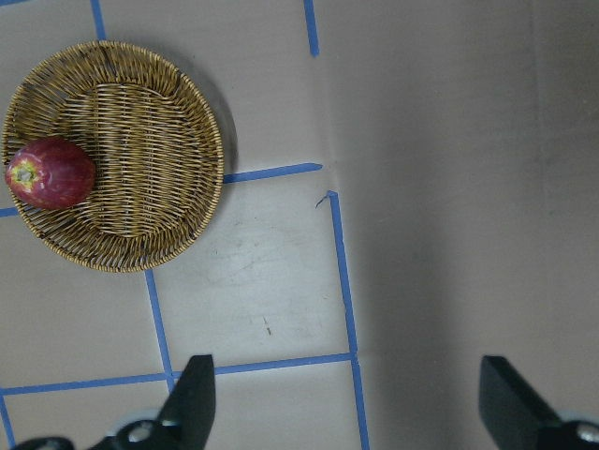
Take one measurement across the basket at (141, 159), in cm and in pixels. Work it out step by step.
True size ≈ 25.0 cm
Edge pixels: (85, 43), (141, 269)
Size in pixels = √((141 - 85)² + (269 - 43)²) = 233 px
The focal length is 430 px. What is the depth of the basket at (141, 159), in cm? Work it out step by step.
Depth = focal length · true size / size in pixels = 430 · 25.0 / 233 = 46.1 cm
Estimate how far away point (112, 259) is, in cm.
49.5
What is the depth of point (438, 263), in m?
0.506
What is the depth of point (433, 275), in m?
0.508
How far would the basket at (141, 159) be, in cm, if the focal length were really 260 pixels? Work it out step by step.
Depth = focal length · true size / size in pixels = 260 · 25.0 / 233 = 27.9 cm
